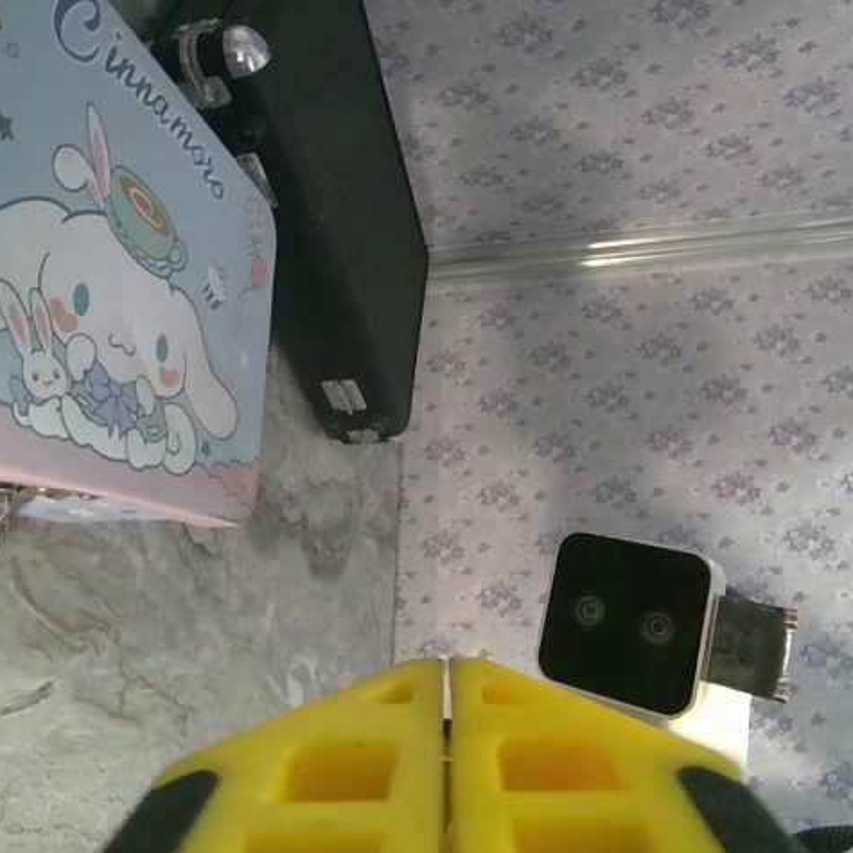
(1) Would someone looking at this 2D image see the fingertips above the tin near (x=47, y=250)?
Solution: No.
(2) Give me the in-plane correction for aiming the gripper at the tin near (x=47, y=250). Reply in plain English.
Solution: Shift it 9.1 centimeters left and 4.0 centimeters up.
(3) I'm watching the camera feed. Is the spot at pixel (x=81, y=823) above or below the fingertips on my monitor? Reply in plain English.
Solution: The spot at pixel (x=81, y=823) appears below the fingertips in the image.
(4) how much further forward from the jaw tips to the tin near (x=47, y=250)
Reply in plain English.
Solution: Around 9.4 centimeters forward.
